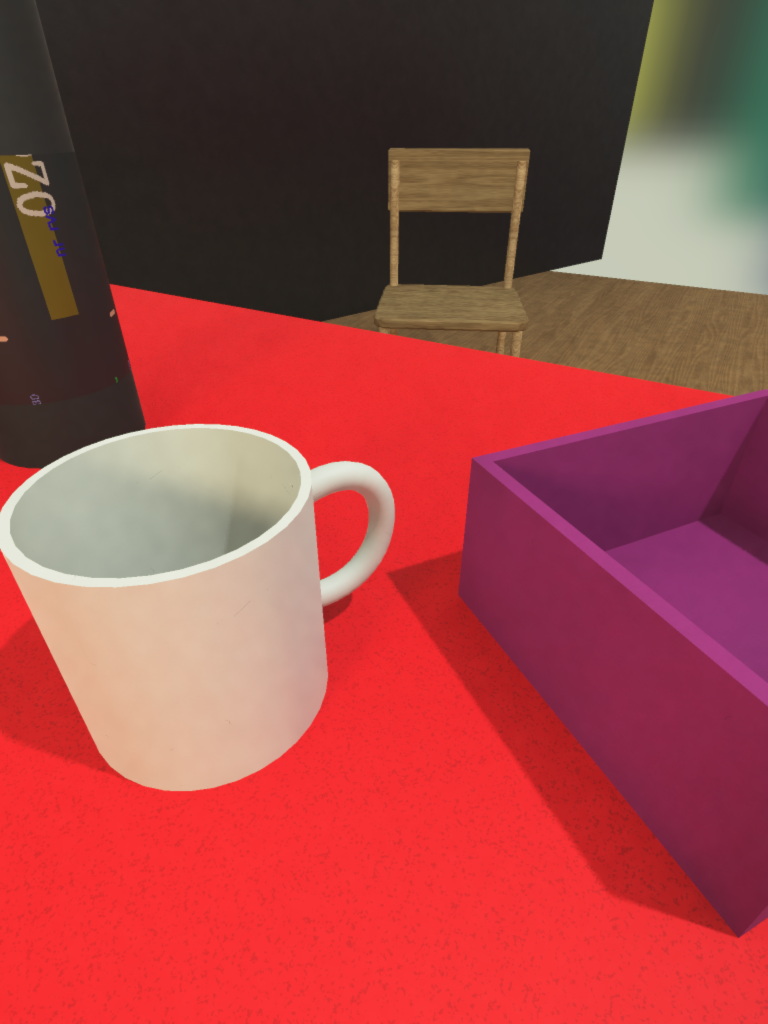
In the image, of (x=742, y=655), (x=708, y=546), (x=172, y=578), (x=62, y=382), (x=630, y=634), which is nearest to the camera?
(x=172, y=578)

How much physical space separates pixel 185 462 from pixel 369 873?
0.139m

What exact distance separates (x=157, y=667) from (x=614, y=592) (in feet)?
0.394

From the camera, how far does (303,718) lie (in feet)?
0.605

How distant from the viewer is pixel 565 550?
0.550 ft

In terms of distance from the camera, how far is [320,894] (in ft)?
0.488

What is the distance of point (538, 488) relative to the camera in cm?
22.1

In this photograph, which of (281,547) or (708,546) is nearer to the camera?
(281,547)

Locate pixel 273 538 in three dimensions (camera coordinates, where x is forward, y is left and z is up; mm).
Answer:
(140, 27, -7)

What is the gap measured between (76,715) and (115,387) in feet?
0.687

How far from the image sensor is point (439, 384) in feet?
1.441

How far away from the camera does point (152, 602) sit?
0.129 meters

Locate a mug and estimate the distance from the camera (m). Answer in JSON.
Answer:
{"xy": [200, 632], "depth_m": 0.138}

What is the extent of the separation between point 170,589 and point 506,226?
419.2 centimetres

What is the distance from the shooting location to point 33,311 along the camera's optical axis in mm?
287

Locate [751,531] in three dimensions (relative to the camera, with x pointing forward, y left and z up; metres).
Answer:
(0.275, -0.179, -0.009)

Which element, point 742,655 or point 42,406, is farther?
point 42,406

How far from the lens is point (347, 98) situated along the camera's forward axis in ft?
8.881
